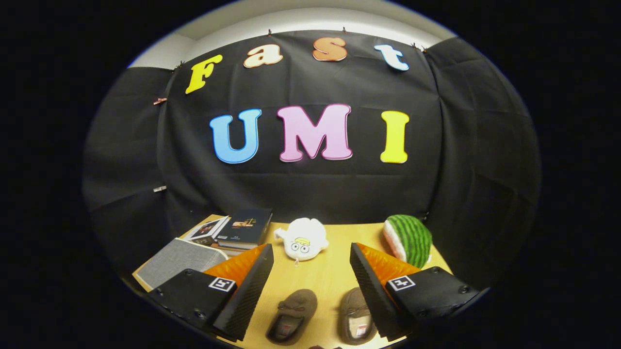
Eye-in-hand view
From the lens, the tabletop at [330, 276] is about 0.402m away.
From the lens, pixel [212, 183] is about 0.837m away.
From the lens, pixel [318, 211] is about 0.859m away.
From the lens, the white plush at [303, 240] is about 0.490m away.
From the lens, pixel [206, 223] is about 0.617m away.
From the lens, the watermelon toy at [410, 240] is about 0.371m away.
